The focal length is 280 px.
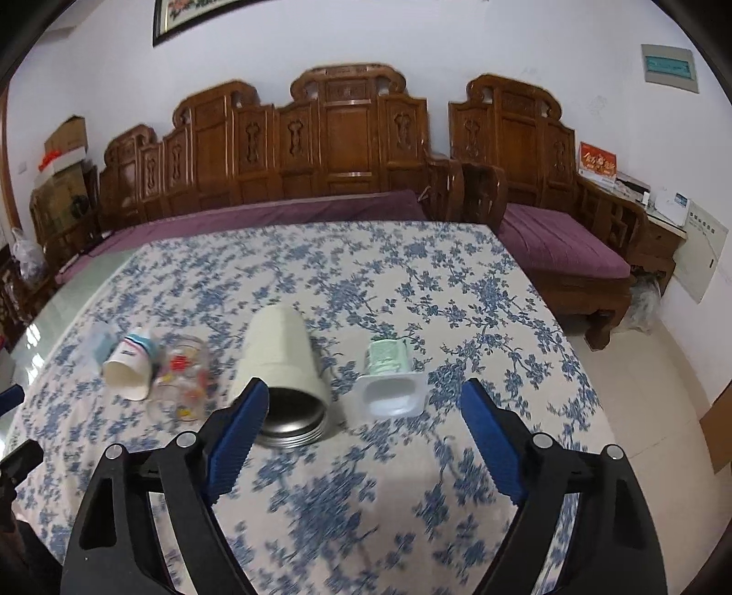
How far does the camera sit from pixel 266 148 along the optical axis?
1.122 meters

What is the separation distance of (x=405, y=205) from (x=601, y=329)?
38.18 inches

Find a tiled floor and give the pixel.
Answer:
(641,366)

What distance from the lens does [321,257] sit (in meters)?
0.521

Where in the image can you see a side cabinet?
[659, 229]

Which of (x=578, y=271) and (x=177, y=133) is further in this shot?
(x=177, y=133)

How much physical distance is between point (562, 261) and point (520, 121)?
2.578 feet

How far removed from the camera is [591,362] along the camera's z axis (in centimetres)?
86.4

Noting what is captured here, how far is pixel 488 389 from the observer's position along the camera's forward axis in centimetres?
28.2

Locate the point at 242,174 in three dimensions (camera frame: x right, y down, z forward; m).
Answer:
(-0.594, -0.655, 1.169)

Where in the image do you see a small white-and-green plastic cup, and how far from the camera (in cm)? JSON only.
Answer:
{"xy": [392, 380], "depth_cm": 23.8}

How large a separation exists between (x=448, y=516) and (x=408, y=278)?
35.4 centimetres

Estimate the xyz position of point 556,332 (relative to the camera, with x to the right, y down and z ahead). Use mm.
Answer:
(280, 35, 343)

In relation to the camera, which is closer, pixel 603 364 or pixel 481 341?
pixel 481 341

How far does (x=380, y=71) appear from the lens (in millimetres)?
919

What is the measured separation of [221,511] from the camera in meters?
0.181

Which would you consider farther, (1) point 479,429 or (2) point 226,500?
(2) point 226,500

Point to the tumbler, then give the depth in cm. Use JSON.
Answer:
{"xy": [279, 366], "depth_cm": 20.9}

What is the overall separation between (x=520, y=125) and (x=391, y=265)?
1.158 m

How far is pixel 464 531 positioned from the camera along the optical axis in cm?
16.9

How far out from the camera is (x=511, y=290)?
1.392 feet
